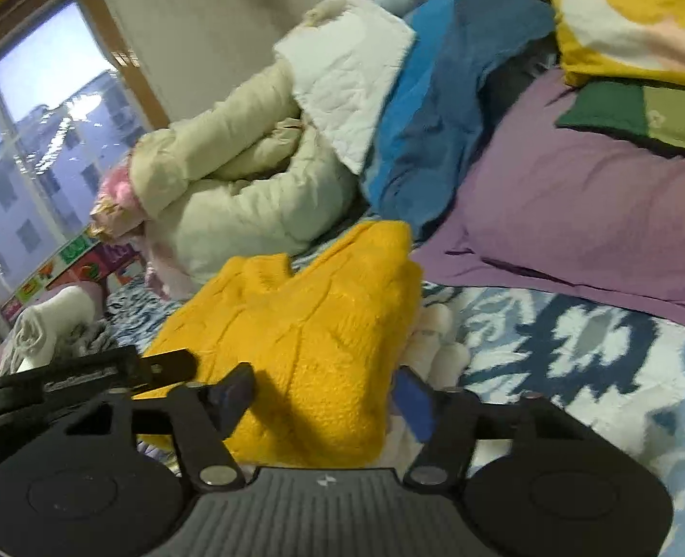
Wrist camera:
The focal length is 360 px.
1. which is nearer, the purple pillow located at 583,212 or pixel 84,221
the purple pillow located at 583,212
2. What's the z-distance of pixel 283,322 from the camera? No need to be exact. Don't use digits.
eighteen centimetres
3. Estimate the true distance between the purple pillow located at 583,212 and pixel 70,229. No need to be exact. Don't use digits.
one hundred eighty-nine centimetres
4. From this vantage point, how far off is pixel 492,125? No need to be exact. Don't use digits.
forty centimetres
5. Pixel 619,190 or pixel 70,229, farther from camera?
pixel 70,229
6. If I'm looking through this camera, how far away is pixel 253,314? No need to be exact. Don't use digits.
twenty-one centimetres
7. How far from the camera would you say pixel 274,40 is? No need to be exact. Don't use digits.
one hundred forty-seven centimetres
8. how far is it pixel 619,190 to pixel 274,40
No need to be exact. Don't use digits.
one hundred seventy-six centimetres
